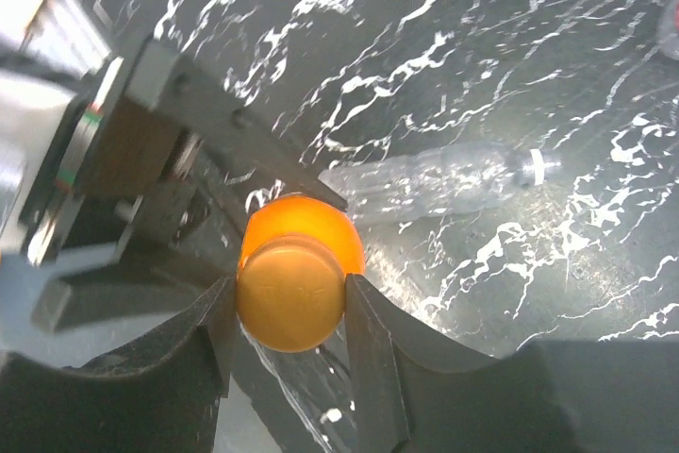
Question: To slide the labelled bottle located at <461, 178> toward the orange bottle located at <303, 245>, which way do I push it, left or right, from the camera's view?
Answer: Left.

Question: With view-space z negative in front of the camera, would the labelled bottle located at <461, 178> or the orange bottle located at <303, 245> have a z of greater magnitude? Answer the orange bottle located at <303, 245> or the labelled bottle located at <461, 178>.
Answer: The labelled bottle.

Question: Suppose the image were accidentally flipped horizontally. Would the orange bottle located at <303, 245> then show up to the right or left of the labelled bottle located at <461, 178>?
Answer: Right.

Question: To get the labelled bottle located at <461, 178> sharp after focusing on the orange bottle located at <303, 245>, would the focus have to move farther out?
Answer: Yes.

